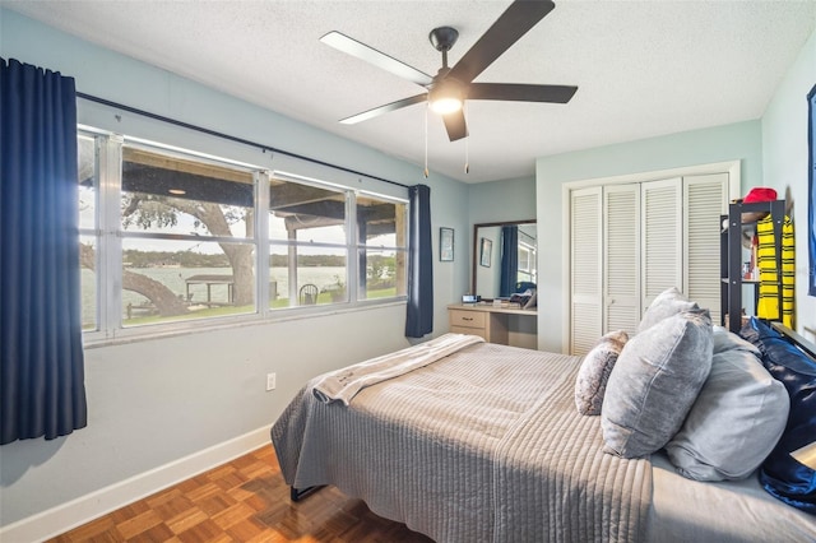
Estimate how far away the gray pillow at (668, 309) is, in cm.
194.1
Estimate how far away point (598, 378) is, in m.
1.54
